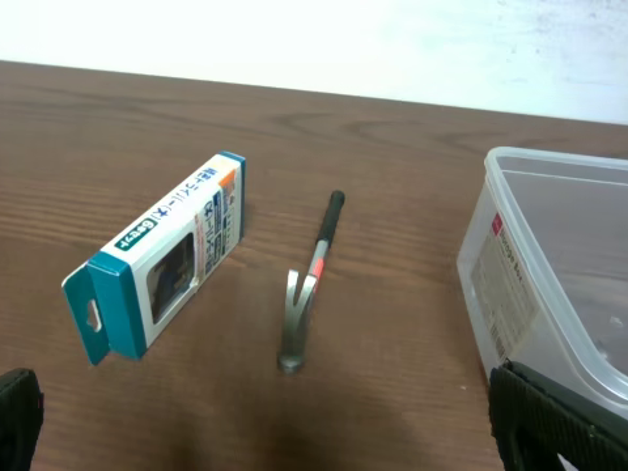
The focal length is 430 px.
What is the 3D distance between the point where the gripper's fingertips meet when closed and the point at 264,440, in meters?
0.158

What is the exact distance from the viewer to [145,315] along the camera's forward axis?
9.52 inches

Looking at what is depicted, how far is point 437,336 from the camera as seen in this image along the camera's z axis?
300 mm

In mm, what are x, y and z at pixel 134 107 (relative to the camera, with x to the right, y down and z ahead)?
(-223, -158, 509)

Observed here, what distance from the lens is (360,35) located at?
54.8 cm

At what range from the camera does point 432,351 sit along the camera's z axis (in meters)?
0.290

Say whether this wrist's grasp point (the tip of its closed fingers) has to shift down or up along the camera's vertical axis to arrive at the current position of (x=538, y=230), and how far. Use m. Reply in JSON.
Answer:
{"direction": "up", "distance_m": 0.037}

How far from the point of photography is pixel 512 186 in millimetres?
305

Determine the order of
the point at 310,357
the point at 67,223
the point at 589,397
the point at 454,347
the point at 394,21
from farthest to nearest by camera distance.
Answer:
the point at 394,21
the point at 67,223
the point at 454,347
the point at 310,357
the point at 589,397

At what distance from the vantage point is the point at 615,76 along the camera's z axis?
573 mm

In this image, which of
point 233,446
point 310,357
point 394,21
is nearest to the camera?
point 233,446

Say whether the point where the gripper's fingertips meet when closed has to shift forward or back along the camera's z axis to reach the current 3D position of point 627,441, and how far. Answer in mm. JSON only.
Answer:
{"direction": "back", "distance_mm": 29}

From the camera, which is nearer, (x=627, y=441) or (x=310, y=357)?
(x=627, y=441)

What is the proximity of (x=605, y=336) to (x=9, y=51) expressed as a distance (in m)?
0.768

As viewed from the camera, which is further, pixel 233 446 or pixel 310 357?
pixel 310 357

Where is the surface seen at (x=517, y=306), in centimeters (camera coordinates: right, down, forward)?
(10.9, 3.8, 23.7)

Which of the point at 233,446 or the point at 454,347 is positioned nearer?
the point at 233,446

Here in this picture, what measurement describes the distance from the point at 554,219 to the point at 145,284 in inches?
11.33

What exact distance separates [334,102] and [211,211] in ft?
1.172

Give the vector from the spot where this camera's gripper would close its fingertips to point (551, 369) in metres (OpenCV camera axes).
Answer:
(0.116, 0.027, 0.107)

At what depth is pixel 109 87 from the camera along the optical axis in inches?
21.53

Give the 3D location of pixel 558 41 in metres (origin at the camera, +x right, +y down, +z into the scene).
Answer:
(0.299, -0.240, 0.546)

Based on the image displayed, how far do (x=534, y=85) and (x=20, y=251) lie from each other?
622 millimetres

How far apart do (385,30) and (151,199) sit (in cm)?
36.7

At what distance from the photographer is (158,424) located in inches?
8.96

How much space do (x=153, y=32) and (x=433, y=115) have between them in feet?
1.277

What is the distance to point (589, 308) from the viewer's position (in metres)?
0.338
